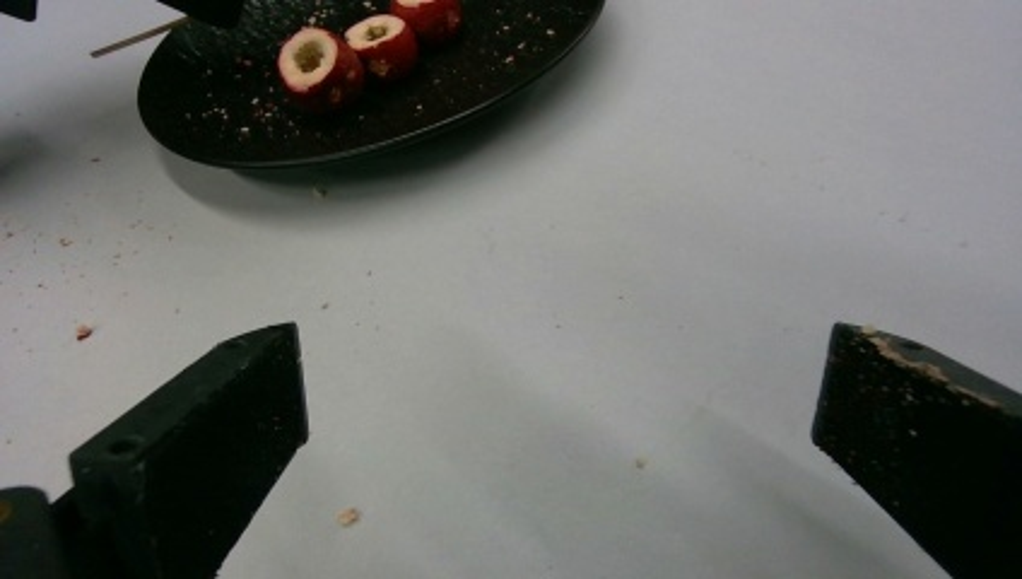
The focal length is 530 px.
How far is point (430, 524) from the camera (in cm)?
11.8
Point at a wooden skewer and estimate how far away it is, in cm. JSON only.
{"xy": [126, 42], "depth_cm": 31.0}
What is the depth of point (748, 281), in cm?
14.3
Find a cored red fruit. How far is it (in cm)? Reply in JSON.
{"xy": [321, 71], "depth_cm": 18.9}
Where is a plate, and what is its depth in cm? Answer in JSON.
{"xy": [222, 117], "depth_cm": 21.3}
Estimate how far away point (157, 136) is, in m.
0.20
